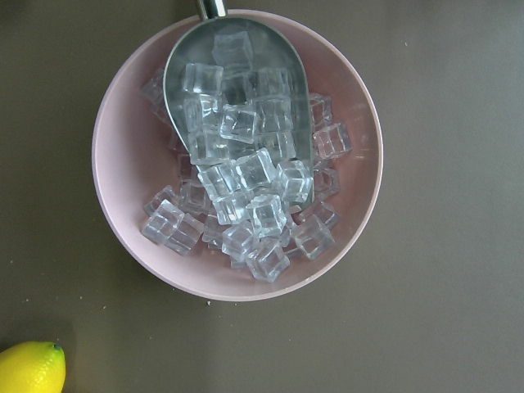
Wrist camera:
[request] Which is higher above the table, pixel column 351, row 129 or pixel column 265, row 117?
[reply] pixel column 265, row 117
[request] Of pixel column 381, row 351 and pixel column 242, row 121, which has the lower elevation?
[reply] pixel column 381, row 351
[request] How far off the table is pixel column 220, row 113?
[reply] 8.9 cm
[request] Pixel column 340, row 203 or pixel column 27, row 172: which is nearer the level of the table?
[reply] pixel column 27, row 172
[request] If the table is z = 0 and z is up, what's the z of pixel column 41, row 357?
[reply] 3.6 cm
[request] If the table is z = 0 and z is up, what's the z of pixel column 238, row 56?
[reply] 9.0 cm
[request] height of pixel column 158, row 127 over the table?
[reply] 3.7 cm
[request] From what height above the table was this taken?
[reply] 36.2 cm
